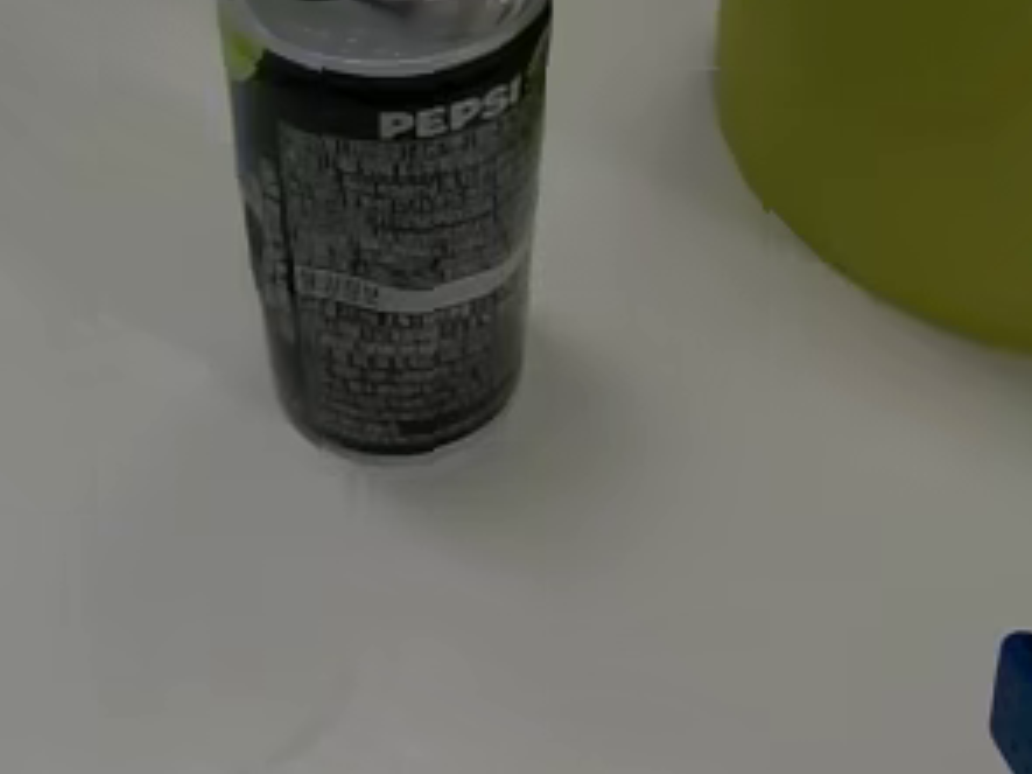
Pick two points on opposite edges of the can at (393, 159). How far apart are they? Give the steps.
True size ≈ 4.8 cm
Edge pixels: (239, 159), (536, 159)
Apparent size = 536 - 239 = 297 px
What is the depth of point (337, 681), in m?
0.24
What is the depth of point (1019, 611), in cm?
25.5
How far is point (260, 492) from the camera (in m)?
0.26
